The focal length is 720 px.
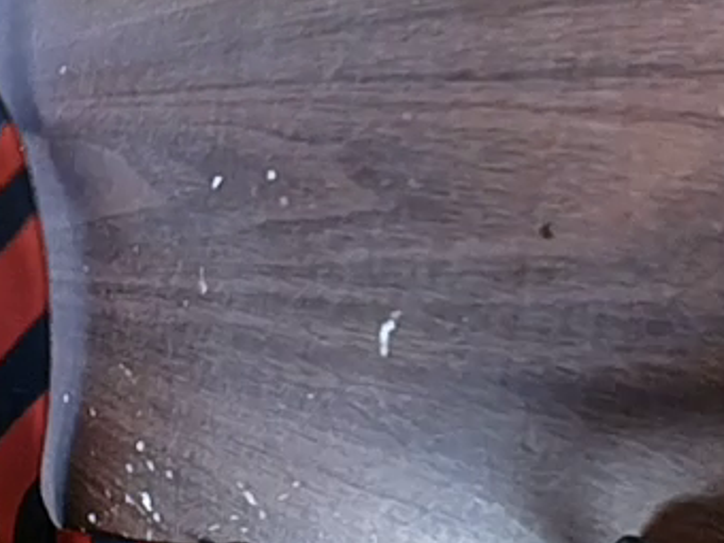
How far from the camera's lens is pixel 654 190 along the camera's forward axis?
9.7 cm

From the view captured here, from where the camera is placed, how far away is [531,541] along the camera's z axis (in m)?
0.11

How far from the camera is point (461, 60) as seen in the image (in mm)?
123

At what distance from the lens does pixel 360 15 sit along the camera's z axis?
5.55 inches

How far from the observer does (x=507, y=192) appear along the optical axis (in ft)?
0.38

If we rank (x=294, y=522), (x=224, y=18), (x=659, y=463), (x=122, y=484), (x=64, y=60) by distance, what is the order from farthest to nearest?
(x=64, y=60)
(x=122, y=484)
(x=224, y=18)
(x=294, y=522)
(x=659, y=463)

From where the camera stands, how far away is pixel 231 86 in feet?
0.56

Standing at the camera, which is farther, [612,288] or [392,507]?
[392,507]

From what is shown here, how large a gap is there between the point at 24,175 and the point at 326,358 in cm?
15.0

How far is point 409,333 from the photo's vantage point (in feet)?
0.42

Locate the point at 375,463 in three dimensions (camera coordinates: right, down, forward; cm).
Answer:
(0.2, 3.6, 13.2)

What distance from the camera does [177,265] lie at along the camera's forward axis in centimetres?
18.2

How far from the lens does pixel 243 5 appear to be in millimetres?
170

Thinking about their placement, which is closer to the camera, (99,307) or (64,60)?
(99,307)

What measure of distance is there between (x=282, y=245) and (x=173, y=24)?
0.09 m

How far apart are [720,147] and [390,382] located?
0.07 m

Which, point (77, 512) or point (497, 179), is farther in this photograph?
point (77, 512)

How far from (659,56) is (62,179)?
20.9cm

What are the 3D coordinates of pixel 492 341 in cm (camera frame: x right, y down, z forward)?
(2.1, 1.2, 11.6)

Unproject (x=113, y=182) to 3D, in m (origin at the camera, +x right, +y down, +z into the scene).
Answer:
(-0.076, -0.026, 0.212)

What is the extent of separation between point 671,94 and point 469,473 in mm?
69

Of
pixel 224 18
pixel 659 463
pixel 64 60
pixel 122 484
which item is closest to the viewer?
pixel 659 463
